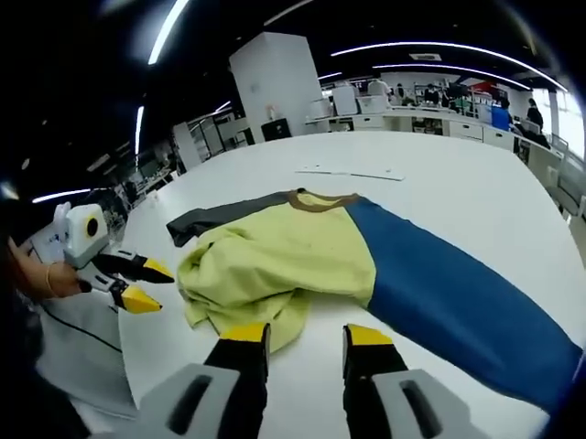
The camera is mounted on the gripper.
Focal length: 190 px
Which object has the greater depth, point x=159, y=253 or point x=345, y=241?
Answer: When point x=159, y=253 and point x=345, y=241 are compared by camera distance, the farther is point x=159, y=253.
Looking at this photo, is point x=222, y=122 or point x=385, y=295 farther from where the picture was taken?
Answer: From the camera's viewpoint, the farther of point x=222, y=122 and point x=385, y=295 is point x=222, y=122.
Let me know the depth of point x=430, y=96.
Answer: Point x=430, y=96 has a depth from the camera of 133.1 inches.
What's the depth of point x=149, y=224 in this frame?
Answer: The photo places point x=149, y=224 at a depth of 23.1 inches.
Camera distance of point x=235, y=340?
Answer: Point x=235, y=340 has a depth from the camera of 3.2 inches.
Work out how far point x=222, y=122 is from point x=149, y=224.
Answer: The distance of point x=222, y=122 from point x=149, y=224 is about 247.7 inches.
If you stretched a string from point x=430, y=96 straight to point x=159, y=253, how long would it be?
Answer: The segment joining point x=430, y=96 and point x=159, y=253 has a length of 244.9 inches.
